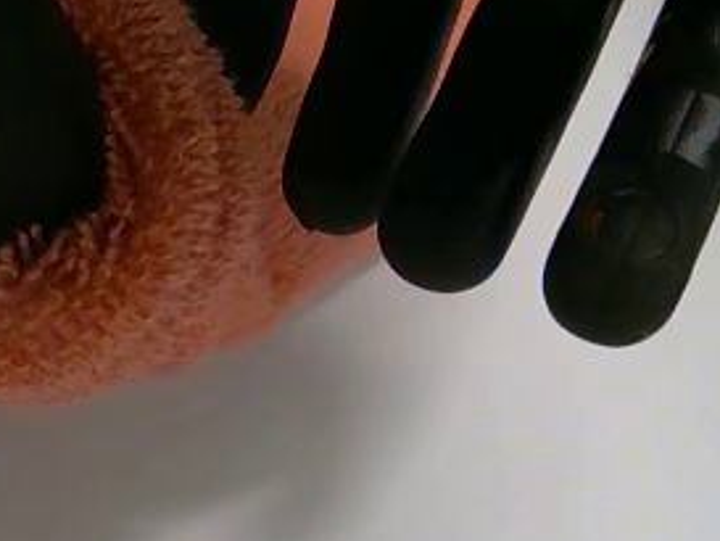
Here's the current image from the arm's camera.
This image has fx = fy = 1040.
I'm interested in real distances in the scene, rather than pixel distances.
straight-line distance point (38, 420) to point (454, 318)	11 centimeters.
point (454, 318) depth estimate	23 centimeters.
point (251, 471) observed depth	17 centimeters.
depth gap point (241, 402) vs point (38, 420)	3 centimeters.
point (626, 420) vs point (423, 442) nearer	Point (423, 442).
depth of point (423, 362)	22 centimeters.
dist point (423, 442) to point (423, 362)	2 centimeters.
